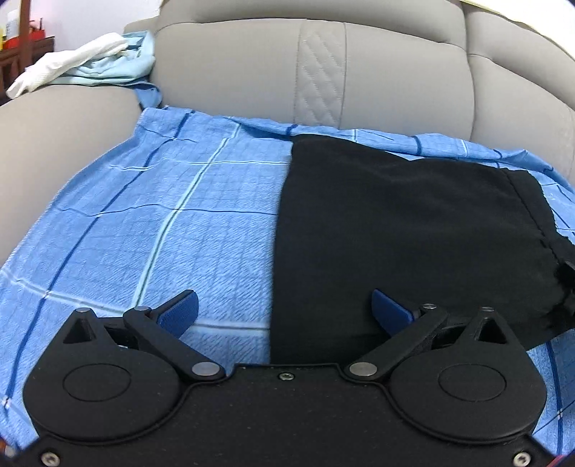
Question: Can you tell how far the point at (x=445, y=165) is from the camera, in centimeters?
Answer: 26cm

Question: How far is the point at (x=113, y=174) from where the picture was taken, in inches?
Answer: 12in

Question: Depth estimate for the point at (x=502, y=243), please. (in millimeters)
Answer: 171mm

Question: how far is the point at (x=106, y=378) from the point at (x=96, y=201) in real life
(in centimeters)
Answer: 28cm

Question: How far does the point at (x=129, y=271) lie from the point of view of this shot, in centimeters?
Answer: 17cm

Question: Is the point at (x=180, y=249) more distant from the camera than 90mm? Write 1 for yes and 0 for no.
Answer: 1

